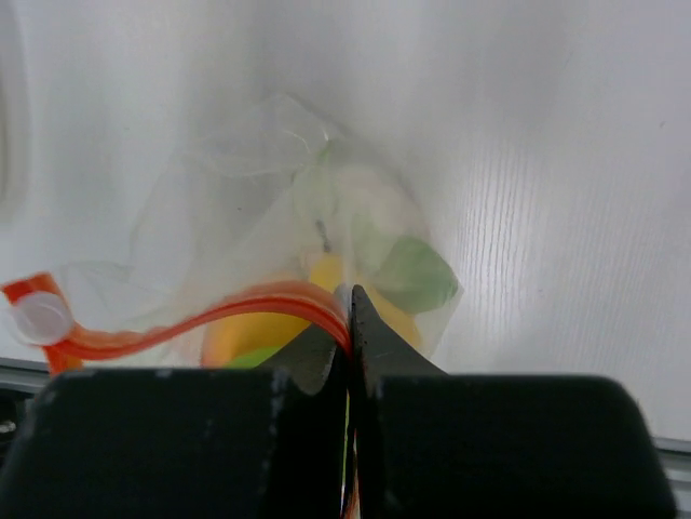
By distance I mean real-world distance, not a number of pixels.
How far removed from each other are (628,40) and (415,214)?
0.194 meters

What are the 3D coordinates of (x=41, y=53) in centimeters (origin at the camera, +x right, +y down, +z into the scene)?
(-25.8, -16.6, 35.2)

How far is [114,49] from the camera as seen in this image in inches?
13.52

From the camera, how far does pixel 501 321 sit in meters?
0.347

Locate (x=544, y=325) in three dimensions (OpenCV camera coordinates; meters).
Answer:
(0.163, 0.061, 0.343)

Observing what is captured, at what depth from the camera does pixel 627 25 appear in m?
0.293

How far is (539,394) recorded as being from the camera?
1.27 inches

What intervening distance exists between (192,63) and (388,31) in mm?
157

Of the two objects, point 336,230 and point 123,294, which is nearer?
point 336,230

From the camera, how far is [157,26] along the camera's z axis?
33.6 centimetres

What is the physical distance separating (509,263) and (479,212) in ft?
0.157

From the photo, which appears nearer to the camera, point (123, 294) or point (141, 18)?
point (141, 18)

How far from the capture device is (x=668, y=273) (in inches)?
12.68

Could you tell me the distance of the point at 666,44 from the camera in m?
0.292

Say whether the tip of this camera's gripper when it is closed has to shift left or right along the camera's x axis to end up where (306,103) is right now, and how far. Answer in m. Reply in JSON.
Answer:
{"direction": "left", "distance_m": 0.031}

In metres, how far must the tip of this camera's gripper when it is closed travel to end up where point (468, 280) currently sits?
0.218

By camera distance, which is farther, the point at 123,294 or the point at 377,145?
the point at 123,294

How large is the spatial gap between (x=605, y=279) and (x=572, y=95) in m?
0.144

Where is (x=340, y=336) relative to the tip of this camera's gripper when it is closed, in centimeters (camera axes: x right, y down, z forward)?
(-0.1, 0.5, -4.2)

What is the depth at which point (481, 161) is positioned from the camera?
324 mm

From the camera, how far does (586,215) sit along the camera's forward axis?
1.056 ft

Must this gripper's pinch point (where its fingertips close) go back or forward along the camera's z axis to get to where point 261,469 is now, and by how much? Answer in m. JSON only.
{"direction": "back", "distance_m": 0.117}

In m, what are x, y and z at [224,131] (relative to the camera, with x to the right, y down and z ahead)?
(-0.100, -0.098, 0.343)

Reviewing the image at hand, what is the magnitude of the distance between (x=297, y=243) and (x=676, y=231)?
297mm
